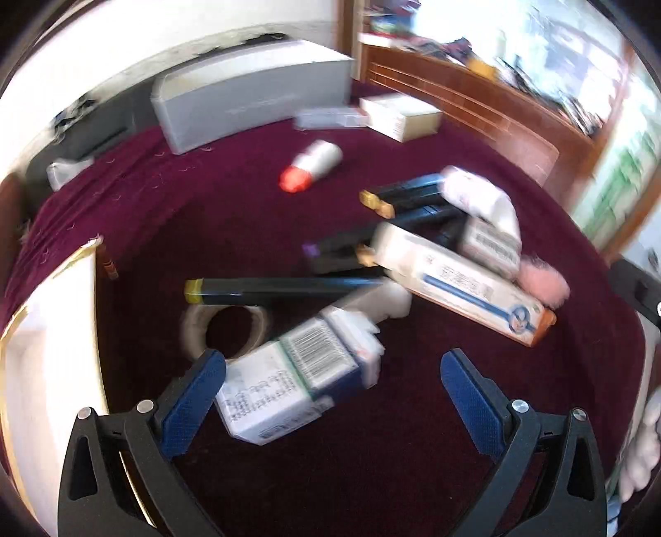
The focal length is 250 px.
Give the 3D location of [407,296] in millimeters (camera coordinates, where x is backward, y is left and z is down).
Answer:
(-159, -49, 11)

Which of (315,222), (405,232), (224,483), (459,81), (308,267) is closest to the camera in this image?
(224,483)

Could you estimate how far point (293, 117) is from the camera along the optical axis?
1.128 feet

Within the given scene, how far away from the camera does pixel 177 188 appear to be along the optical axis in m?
0.259

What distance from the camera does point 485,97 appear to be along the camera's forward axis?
58.8 cm

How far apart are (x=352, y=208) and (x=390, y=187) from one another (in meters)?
0.045

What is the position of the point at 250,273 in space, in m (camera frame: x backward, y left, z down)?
(-0.193, 0.064, -0.005)

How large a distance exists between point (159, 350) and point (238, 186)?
18.9cm

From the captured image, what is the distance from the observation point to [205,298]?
140 millimetres

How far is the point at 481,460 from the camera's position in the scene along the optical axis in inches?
4.50

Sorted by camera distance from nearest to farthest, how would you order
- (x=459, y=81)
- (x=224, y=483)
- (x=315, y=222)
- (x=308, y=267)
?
1. (x=224, y=483)
2. (x=308, y=267)
3. (x=315, y=222)
4. (x=459, y=81)

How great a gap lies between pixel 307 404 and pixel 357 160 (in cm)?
27.3

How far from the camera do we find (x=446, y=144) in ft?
1.075

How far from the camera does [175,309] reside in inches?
6.83

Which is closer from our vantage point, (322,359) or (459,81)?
(322,359)

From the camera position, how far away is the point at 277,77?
0.265 m

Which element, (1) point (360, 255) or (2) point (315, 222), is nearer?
(1) point (360, 255)

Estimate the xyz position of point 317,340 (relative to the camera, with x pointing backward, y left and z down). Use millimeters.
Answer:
(-123, 7, 30)

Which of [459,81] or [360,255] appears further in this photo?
[459,81]

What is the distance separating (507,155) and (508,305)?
2.817 feet

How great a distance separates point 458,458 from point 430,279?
0.402ft

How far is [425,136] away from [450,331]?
12.57 inches

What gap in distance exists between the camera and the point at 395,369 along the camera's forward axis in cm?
15.5
